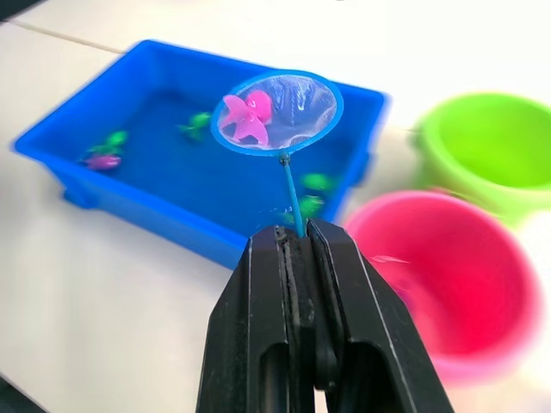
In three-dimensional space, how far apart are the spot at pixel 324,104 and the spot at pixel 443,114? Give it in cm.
Approx. 14.3 cm.
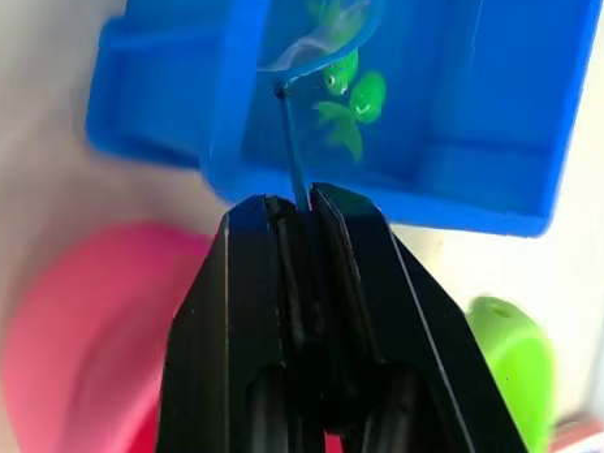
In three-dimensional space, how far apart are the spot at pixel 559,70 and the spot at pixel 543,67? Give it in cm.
Approx. 0.8 cm.
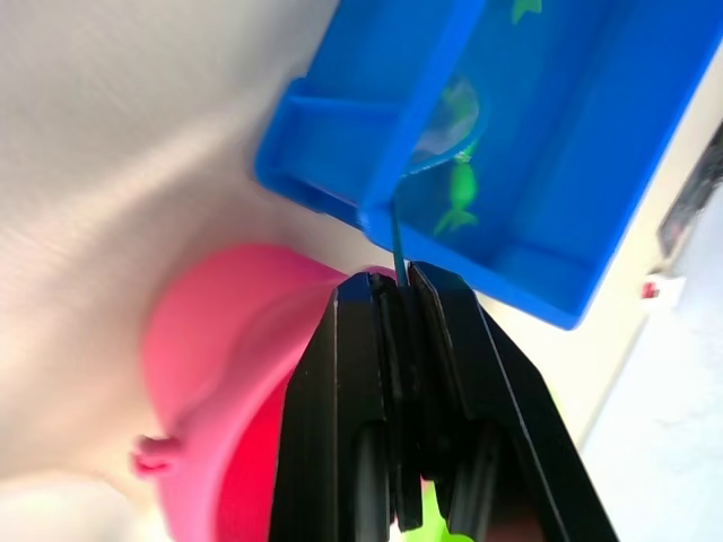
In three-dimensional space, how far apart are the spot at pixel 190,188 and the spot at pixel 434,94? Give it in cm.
Approx. 10.9 cm.
